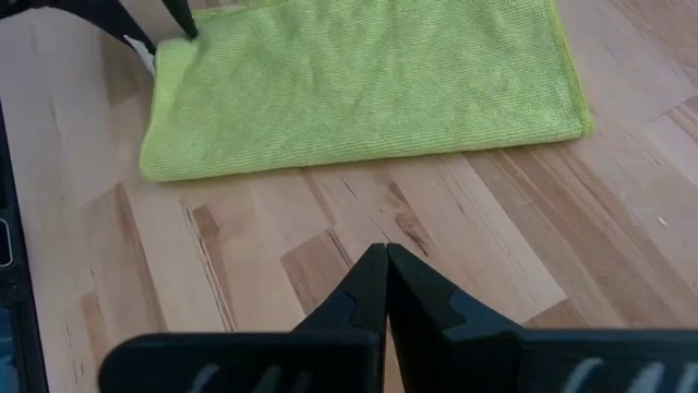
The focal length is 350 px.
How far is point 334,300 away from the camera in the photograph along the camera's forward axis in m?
0.070

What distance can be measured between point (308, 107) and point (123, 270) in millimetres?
174

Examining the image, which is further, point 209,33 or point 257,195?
point 209,33

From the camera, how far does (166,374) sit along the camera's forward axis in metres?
0.036

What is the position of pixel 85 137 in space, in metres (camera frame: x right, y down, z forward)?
(-0.224, -0.051, 0.292)

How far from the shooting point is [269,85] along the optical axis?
264 millimetres

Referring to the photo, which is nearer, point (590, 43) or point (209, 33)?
point (590, 43)

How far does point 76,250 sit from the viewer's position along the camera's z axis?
10.32 inches

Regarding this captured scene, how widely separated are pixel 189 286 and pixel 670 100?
0.313 m

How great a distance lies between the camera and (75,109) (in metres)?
0.304

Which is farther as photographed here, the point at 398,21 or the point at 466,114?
the point at 398,21

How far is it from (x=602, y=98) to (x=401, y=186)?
0.424 feet

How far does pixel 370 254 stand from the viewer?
9.6 centimetres

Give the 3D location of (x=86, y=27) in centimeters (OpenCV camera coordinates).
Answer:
(-25.3, -16.1, 33.1)

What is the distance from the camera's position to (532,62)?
8.81 inches

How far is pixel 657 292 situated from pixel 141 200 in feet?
1.070

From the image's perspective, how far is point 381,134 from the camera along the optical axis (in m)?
0.233

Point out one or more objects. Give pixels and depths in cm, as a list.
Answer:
- towel (360,93): 24.6 cm
